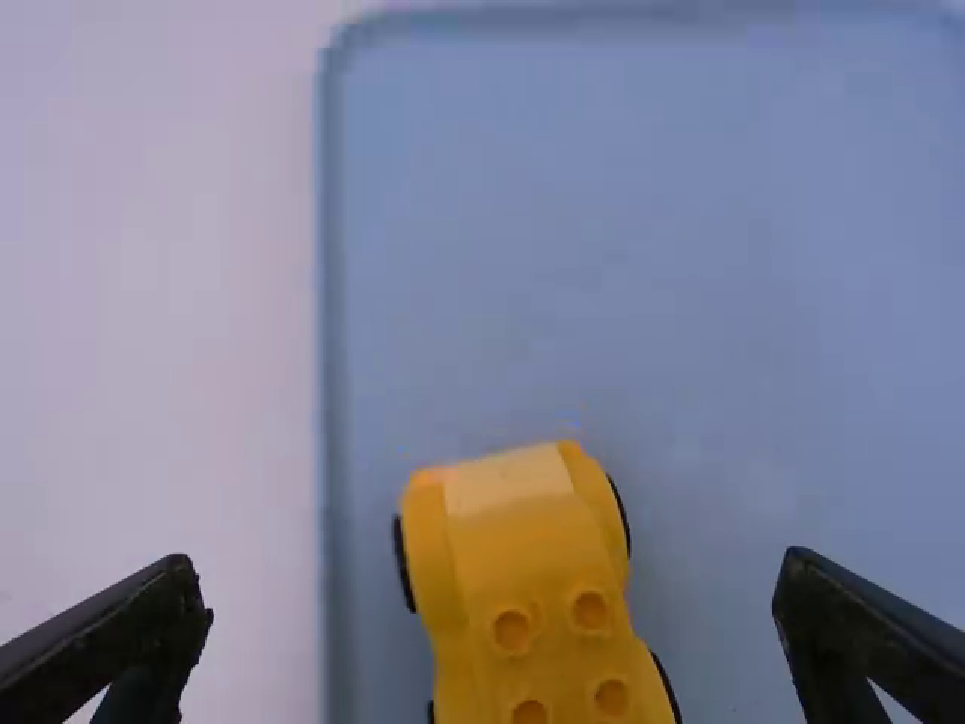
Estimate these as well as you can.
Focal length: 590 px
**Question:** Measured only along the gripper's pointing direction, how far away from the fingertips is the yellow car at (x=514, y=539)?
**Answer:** The yellow car at (x=514, y=539): 2.5 centimeters.

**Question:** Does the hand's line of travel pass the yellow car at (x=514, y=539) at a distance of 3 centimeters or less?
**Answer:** yep

